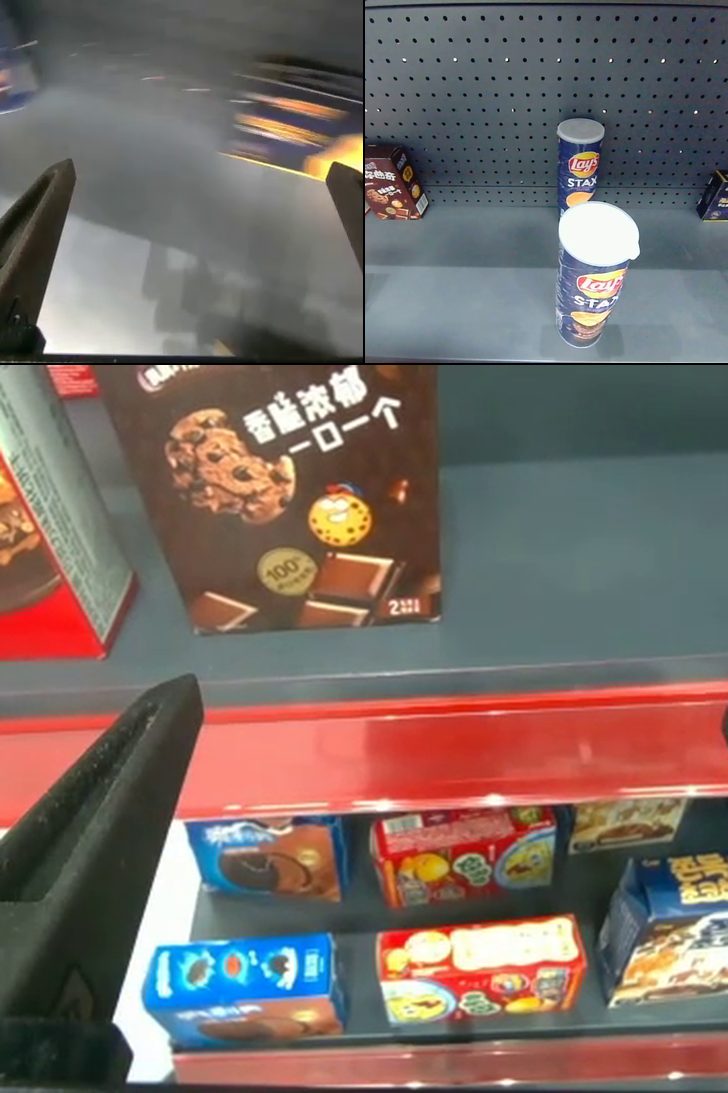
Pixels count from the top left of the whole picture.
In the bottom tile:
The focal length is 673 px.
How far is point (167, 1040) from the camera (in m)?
0.48
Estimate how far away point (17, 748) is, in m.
0.22
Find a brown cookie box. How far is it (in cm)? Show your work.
Location: (296, 489)
Edges: (140, 500), (439, 494)
Apparent span = sqrt((439 - 140)**2 + (500 - 494)**2) = 299 px
True span ~ 8.7 cm
Distance = focal length * true span / apparent span = 673 * 8.7 / 299 = 19.6 cm
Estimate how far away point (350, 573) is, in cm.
21.8
